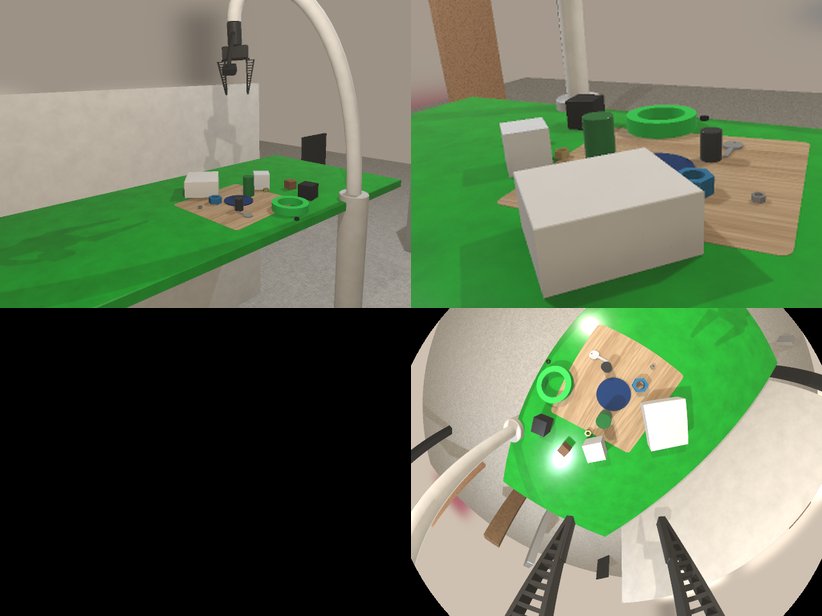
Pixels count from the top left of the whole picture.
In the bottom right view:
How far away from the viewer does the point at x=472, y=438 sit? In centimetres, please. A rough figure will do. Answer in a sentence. The point at x=472, y=438 is at a depth of 135 centimetres.
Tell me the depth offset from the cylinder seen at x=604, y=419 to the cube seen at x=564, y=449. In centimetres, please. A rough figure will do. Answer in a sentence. The cube seen at x=564, y=449 is farther from the camera than the cylinder seen at x=604, y=419 by 8 centimetres.
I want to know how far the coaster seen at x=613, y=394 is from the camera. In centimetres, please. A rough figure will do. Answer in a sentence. From the viewpoint of this photo, the coaster seen at x=613, y=394 is 36 centimetres away.
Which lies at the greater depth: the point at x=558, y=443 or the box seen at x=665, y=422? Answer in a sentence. Of the point at x=558, y=443 and the box seen at x=665, y=422, the one with the larger depth is the point at x=558, y=443.
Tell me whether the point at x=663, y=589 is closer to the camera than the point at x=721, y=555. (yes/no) no
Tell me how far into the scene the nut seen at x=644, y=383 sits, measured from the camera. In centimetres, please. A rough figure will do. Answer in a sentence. In camera coordinates, the nut seen at x=644, y=383 has a depth of 33 centimetres.
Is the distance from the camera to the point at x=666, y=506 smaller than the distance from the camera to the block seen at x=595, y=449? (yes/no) no
